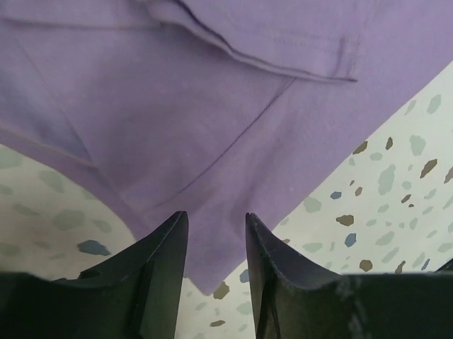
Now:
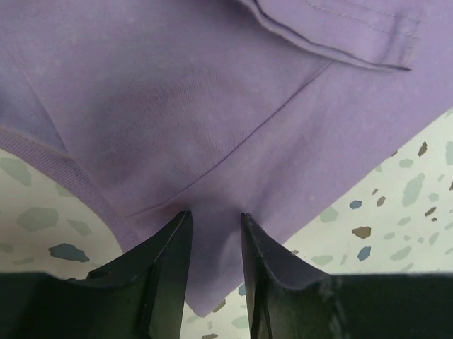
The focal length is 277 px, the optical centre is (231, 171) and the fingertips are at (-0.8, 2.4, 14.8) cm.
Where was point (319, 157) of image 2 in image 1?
[294, 155]
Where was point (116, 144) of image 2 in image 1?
[129, 154]
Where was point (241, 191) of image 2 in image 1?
[232, 186]
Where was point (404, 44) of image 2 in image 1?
[349, 61]
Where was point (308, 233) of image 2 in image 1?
[296, 222]
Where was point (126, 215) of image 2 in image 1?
[139, 213]
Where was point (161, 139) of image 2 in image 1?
[165, 148]
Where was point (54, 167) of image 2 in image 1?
[81, 175]
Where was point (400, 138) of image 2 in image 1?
[359, 135]
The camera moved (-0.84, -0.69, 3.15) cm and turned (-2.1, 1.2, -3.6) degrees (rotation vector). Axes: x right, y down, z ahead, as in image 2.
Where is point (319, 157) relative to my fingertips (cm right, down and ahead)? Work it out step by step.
Same point in image 1: (294, 155)
Lens distortion: small
Corrected for the turn = (294, 155) rotated by (2.1, -1.2, 3.6) degrees = (289, 149)
Shift in x = 289 - 319 = -30 px
Pixels from centre = 289 - 231 = 58 px
Depth = (focal length * move right - pixels from centre * move ahead) / shift = (277 * (-0.84) - 58 * 3.15) / (-30) = (-232.68 - 182.7) / (-30) = -415.38 / (-30) = 13.8 cm
Right of the camera = (x - centre x) * depth / focal length = (319 - 231) * 13.8 / 277 = 4.4 cm
Down from the camera = (y - centre y) * depth / focal length = (157 - 171) * 13.8 / 277 = -0.7 cm
From the fingertips = (right, down, depth) - fingertips = (4.4, -0.7, 13.8) - (-0.8, 2.4, 14.8) = (5.2, -3.1, -1.0) cm
Between the fingers? no
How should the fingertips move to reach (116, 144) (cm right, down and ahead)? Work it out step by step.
Same point in image 1: (129, 154)
Lens distortion: small
Corrected for the turn = (129, 154) rotated by (2.1, -1.2, 3.6) degrees = (124, 137)
Shift in x = 124 - 116 = 8 px, too small to triangulate
Depth: about 13.0 cm
Right of the camera = (x - centre x) * depth / focal length = (116 - 231) * 13.0 / 277 = -5.4 cm
Down from the camera = (y - centre y) * depth / focal length = (144 - 171) * 13.0 / 277 = -1.3 cm
From the fingertips = (right, down, depth) - fingertips = (-5.4, -1.3, 13.0) - (-0.8, 2.4, 14.8) = (-4.6, -3.7, -1.8) cm
Between the fingers? no
